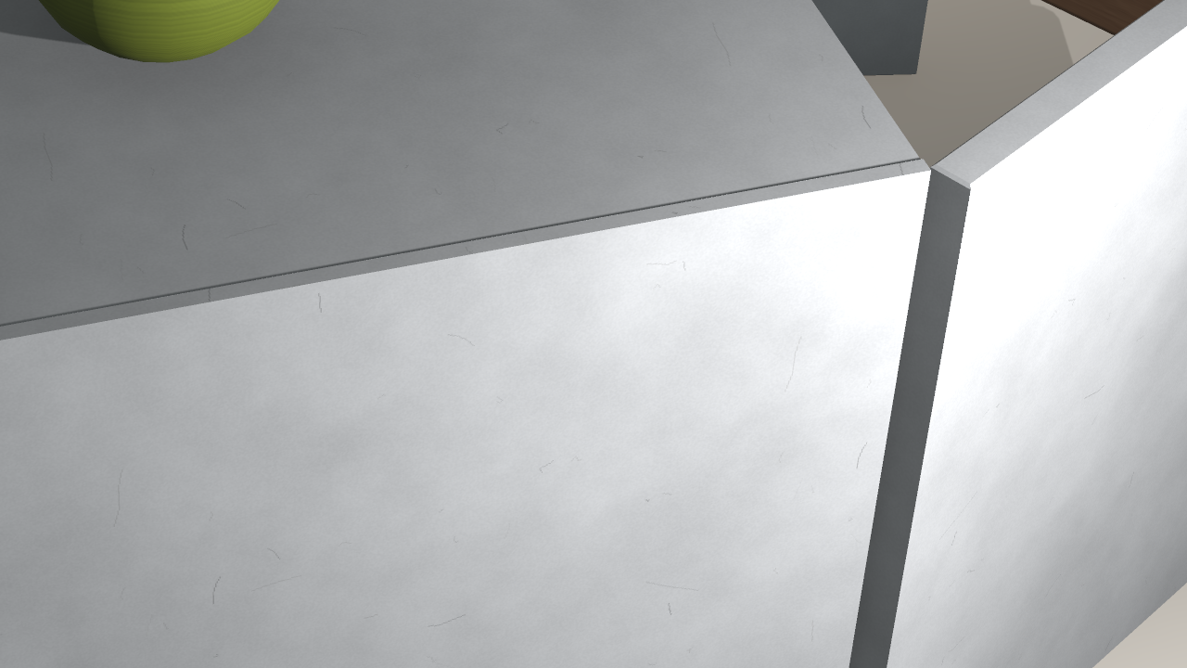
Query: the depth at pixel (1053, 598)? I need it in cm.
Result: It's roughly 115.5 centimetres from the lens.
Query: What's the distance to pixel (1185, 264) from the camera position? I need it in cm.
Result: Depth: 109.8 centimetres.
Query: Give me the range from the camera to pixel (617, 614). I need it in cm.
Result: 102.1 centimetres from the camera.
